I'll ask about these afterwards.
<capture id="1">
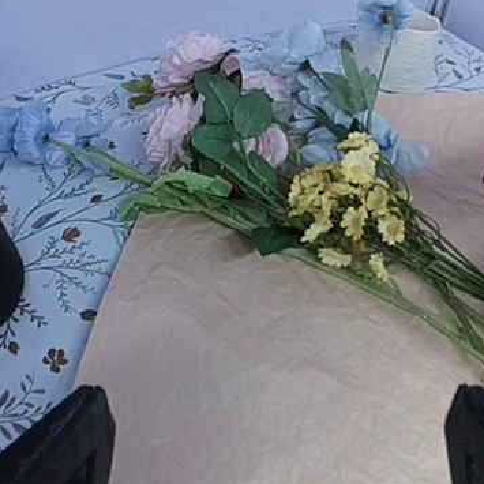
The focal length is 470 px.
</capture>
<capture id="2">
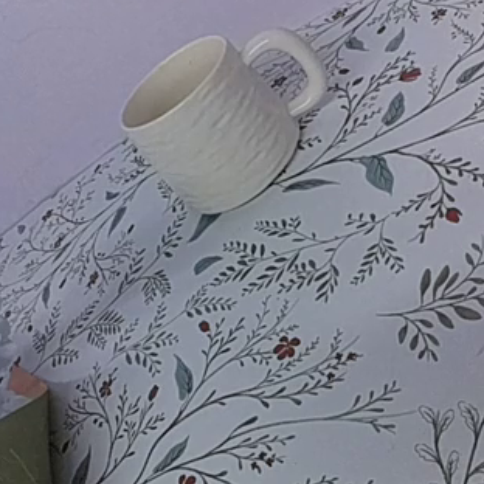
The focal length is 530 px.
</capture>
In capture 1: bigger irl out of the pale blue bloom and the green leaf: the pale blue bloom
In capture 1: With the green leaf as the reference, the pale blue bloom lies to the right in the picture.
